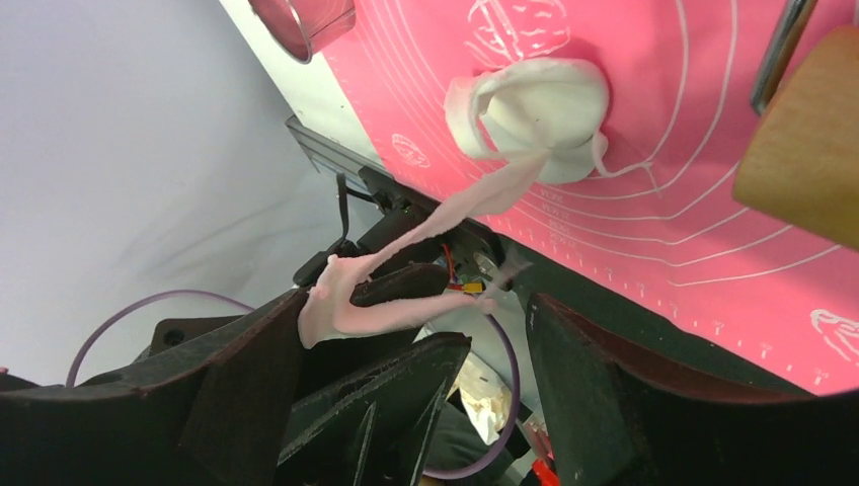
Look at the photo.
- does the tool need to go right to center on the wooden rolling pin
Return JSON.
- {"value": true}
